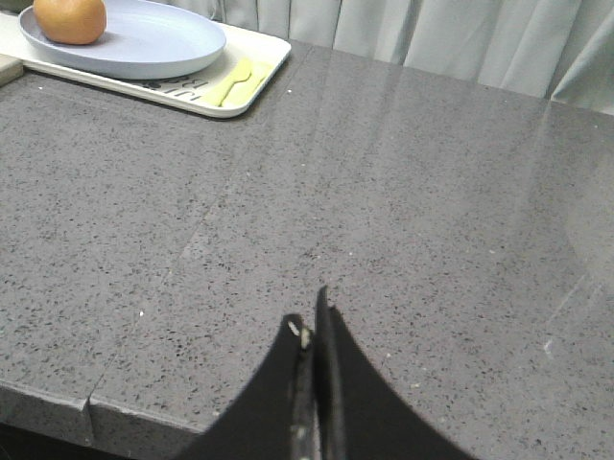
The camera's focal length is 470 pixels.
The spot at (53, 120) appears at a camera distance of 42.5 cm.
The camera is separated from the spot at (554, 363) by 30.2 cm.
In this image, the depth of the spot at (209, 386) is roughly 24.7 cm.
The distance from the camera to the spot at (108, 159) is 39.2 cm.
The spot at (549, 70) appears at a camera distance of 69.7 cm.
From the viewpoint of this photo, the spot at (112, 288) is 28.7 cm away.
